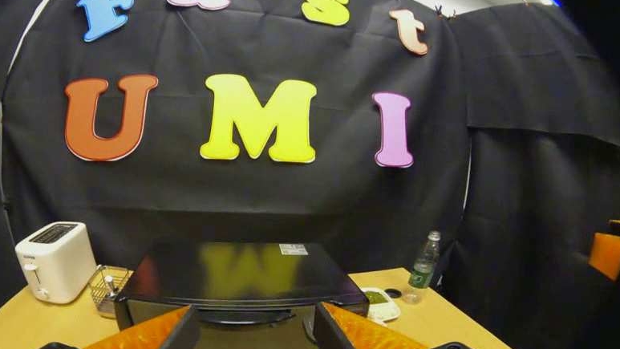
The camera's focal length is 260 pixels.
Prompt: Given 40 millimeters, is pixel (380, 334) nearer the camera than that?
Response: No.

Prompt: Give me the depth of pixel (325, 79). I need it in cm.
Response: 77.7 centimeters.

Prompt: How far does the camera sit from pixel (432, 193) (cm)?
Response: 90.2 centimeters.

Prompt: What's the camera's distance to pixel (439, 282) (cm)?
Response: 94.2 centimeters.

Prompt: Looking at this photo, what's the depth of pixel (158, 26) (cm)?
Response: 58.6 centimeters.

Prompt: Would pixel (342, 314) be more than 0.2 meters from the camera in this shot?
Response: No.

